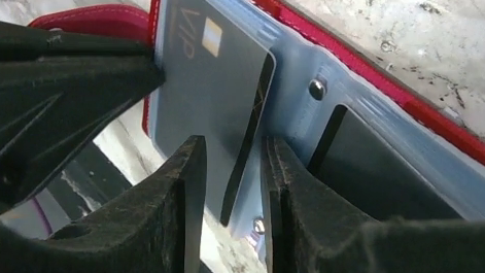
[request] which way sideways does the black credit card at (x=353, y=164) need to go in the picture to line up with the gripper?
Options: left | right
[reply] left
[request] Assuming the fingertips can cover 0.07 metres in a straight line, is the grey credit card at (x=217, y=65) too far for them to reach?
Options: Yes | No
[reply] No
[request] In the wrist camera image, which vertical direction is the black credit card at (x=353, y=164) from the grey credit card at (x=217, y=65)? Reply with down or up.
Options: up | down
[reply] down
